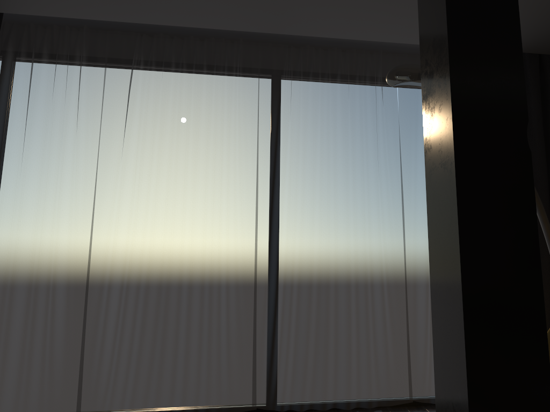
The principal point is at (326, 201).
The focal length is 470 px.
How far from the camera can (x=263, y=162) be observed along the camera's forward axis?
3459 mm

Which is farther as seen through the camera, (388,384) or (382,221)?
(382,221)

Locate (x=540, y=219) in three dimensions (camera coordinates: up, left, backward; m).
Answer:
(-0.10, -1.16, -2.57)

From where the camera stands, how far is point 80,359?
303cm

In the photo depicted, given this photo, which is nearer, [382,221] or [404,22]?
[404,22]

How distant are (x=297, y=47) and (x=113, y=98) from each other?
1416 mm

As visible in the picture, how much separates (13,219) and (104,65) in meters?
1.23

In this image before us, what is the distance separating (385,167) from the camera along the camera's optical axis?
11.8 feet

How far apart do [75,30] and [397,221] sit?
2.73 meters

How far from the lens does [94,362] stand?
9.98 ft

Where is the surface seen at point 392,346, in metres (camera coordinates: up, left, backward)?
(-1.05, -0.47, -3.39)

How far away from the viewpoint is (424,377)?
3.36 metres

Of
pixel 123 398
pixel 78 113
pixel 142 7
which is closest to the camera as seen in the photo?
pixel 142 7

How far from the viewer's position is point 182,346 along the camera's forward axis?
10.3 feet

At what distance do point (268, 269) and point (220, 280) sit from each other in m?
0.34

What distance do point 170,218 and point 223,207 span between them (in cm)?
36

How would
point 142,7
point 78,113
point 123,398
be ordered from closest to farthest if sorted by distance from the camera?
point 142,7
point 123,398
point 78,113

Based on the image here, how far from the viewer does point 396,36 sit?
126 inches

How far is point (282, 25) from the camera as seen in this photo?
3.05m

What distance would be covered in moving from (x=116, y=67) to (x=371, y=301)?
8.20 ft

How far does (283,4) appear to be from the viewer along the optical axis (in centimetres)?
282

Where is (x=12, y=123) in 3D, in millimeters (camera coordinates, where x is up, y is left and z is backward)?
(532, 2139, -3211)
